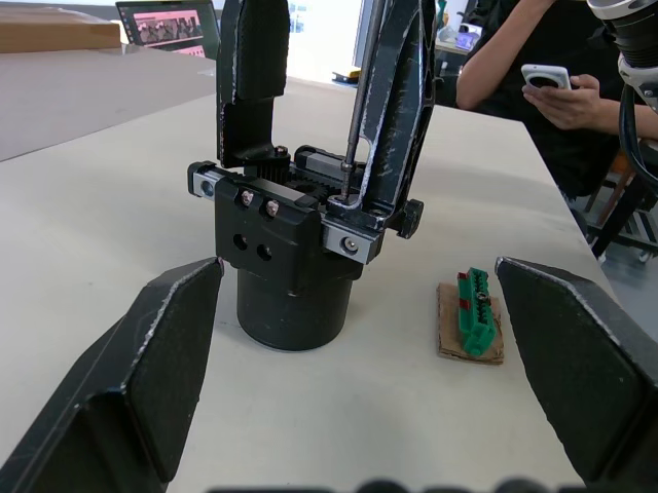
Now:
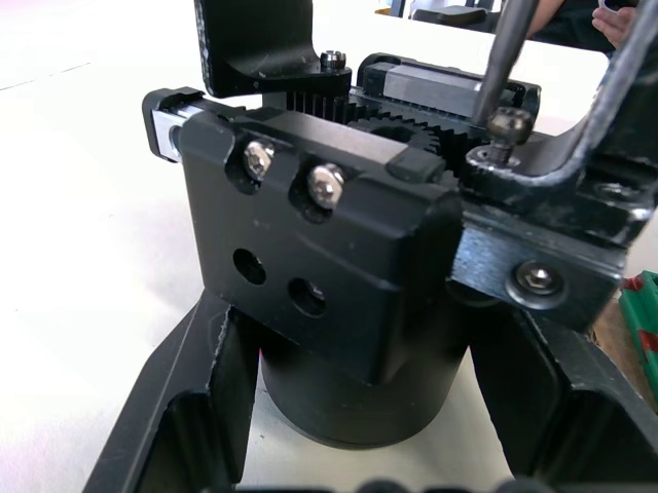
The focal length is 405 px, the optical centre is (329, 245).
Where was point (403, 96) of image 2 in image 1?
[315, 169]
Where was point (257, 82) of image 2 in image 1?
[244, 161]
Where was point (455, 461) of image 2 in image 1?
[343, 360]
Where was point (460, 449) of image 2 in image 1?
[346, 354]
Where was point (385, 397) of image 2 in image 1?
[299, 311]
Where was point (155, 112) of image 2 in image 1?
[195, 173]
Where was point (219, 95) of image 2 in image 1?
[226, 167]
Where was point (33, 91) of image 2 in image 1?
[75, 147]
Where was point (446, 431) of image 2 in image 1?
[340, 347]
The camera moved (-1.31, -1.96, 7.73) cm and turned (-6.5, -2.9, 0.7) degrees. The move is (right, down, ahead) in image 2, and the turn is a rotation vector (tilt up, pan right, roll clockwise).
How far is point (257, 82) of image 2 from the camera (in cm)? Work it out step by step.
In image 1: (244, 161)
Lens distortion: small
Without the rotation = (244, 161) rotated by (6.5, 2.9, -0.7) degrees = (262, 114)
Disparity in y = 114 - 82 = 32 px
Pixels from centre = 114 - 245 = -131 px
Depth = (focal length * move down - pixels from centre * move ahead) / disparity = (405 * (-1.96) - (-131) * 7.73) / 32 = (-793.8 - (-1012.63)) / 32 = 218.83 / 32 = 6.8 cm
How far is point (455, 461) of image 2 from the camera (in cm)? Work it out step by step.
In image 1: (343, 360)
Lens distortion: small
Without the rotation = (343, 360) rotated by (6.5, 2.9, -0.7) degrees = (364, 312)
Disparity in y = 312 - 461 = -149 px
Pixels from centre = 312 - 245 = 67 px
Depth = (focal length * move down - pixels from centre * move ahead) / disparity = (405 * (-1.96) - 67 * 7.73) / (-149) = (-793.8 - 517.91) / (-149) = -1311.71 / (-149) = 8.8 cm
